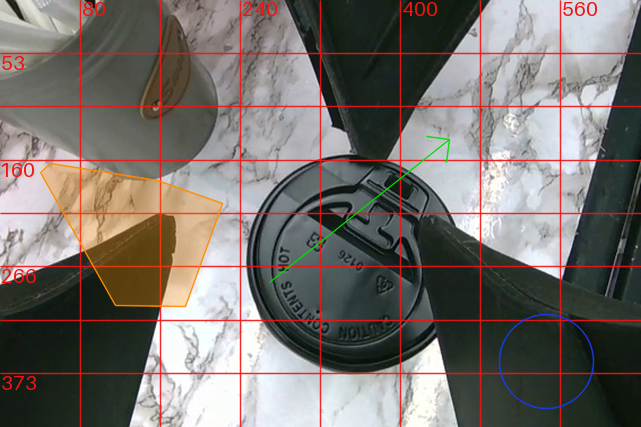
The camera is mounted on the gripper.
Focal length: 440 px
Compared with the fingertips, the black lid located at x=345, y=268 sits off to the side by 19 mm to the right.
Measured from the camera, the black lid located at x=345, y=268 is 173 mm away.
